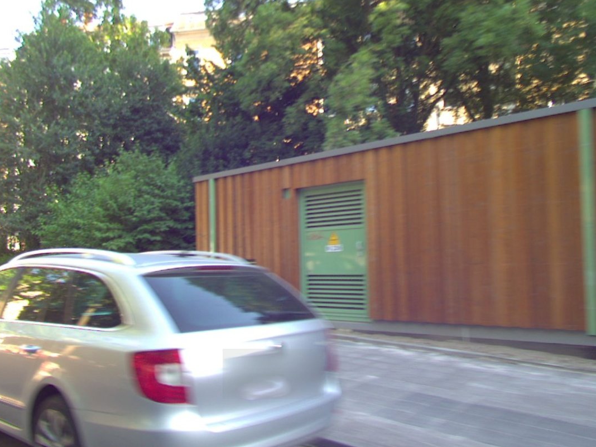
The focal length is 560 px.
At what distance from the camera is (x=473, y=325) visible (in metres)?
7.69

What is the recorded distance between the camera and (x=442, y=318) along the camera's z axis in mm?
7952

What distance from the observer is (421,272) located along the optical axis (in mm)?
8190

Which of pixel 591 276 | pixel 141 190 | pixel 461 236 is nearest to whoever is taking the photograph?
pixel 591 276

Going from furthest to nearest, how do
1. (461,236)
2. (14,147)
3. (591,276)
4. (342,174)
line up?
(14,147) > (342,174) > (461,236) > (591,276)

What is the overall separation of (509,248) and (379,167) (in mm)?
2332

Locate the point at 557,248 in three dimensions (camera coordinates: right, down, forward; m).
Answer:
(3.22, 0.30, 7.01)

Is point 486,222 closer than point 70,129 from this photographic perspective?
Yes

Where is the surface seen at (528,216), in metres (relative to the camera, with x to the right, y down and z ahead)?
(2.95, -0.09, 7.23)

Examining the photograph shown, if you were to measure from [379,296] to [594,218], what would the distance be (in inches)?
124

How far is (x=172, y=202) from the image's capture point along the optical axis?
43.4 ft

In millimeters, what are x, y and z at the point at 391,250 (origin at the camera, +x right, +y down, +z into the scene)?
(1416, 404, 8496)

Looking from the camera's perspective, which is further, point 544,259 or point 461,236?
point 461,236

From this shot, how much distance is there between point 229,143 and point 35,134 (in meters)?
6.28

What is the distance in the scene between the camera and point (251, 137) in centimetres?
1621

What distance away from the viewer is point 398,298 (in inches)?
332

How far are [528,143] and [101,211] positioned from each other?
9.35 metres

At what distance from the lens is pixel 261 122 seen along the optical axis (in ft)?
57.3

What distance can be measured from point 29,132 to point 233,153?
286 inches

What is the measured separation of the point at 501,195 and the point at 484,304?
4.73ft

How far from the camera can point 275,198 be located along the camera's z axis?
10133 mm

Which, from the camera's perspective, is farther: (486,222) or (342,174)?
(342,174)

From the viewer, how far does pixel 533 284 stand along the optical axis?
7.17m
